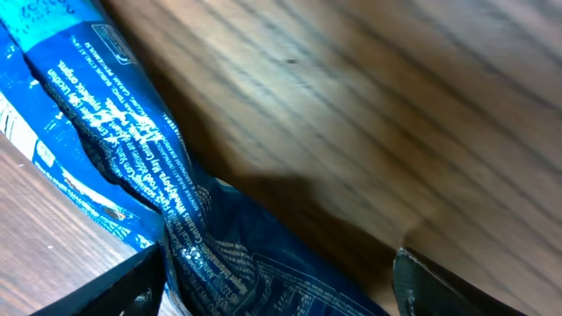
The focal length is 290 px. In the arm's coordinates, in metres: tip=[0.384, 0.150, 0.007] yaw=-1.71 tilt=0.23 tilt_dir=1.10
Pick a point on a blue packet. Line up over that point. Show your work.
Blue packet: pixel (244, 270)
Where the gripper would land: (278, 260)
Gap right in the picture ≈ -0.010 m
Gap up in the picture ≈ 0.000 m
Picture right, in the arm's axes = (cos(yaw), sin(yaw)) = (cos(-1.71), sin(-1.71)) = (-0.139, -0.990)
Picture up, in the arm's axes = (-sin(yaw), cos(yaw)) = (0.990, -0.139)
Move = gap right × picture right + gap up × picture up = -0.010 × (-0.139, -0.990) + 0.000 × (0.990, -0.139) = (0.001, 0.010) m
New position = tip + move = (0.384, 0.150) + (0.001, 0.010) = (0.385, 0.160) m
Length of the move = √(0.001² + 0.010²) = 0.010 m
Already lined up (within 0.02 m)? 0.010 < 0.02, so yes
